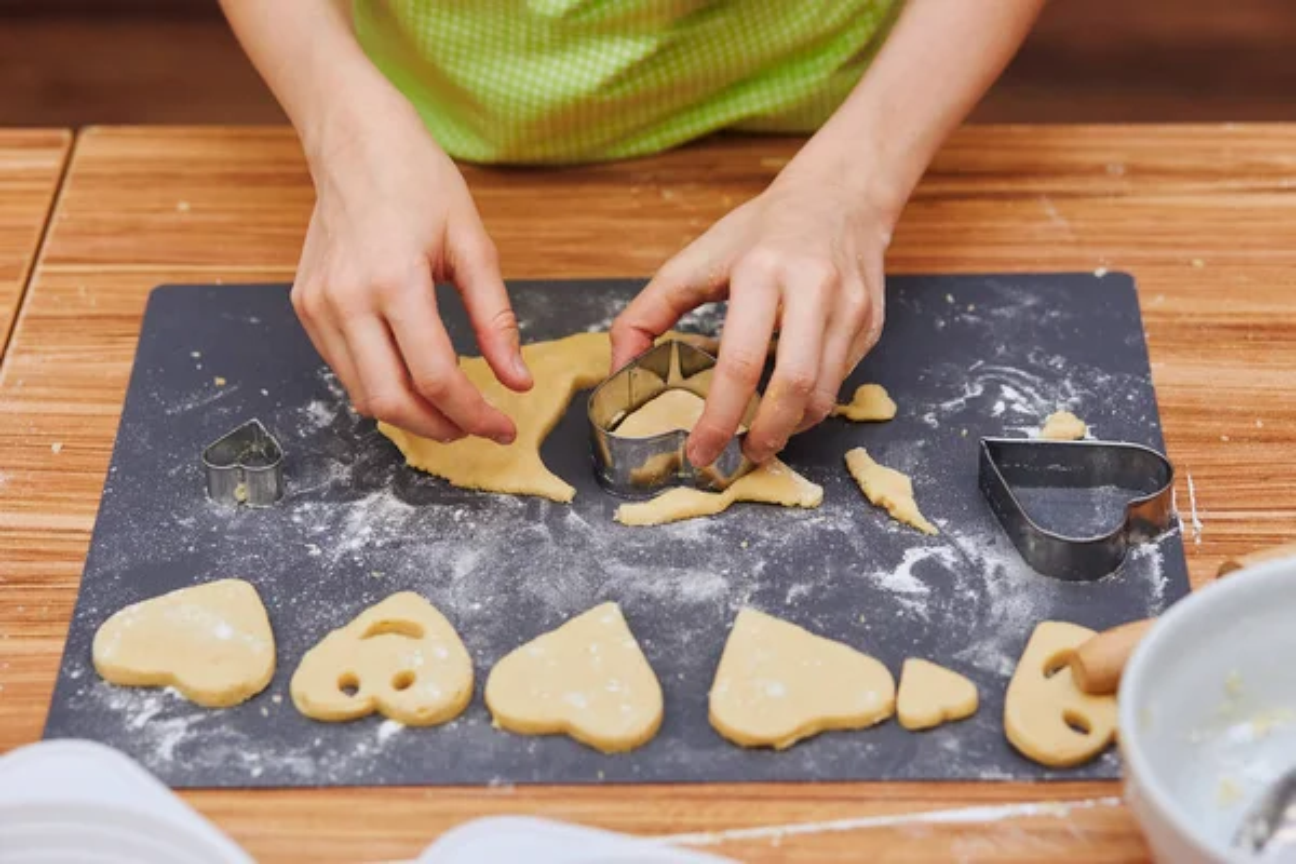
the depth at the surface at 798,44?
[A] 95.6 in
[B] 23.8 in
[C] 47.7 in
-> [C] 47.7 in
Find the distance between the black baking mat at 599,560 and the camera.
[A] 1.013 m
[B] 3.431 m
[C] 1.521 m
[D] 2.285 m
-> [A] 1.013 m
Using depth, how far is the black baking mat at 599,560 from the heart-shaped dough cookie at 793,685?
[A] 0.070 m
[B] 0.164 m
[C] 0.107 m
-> [C] 0.107 m
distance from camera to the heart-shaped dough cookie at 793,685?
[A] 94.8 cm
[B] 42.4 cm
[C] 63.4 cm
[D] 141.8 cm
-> [A] 94.8 cm
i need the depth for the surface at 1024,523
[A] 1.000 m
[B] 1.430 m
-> [A] 1.000 m
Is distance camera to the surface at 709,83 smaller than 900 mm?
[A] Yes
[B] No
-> [B] No
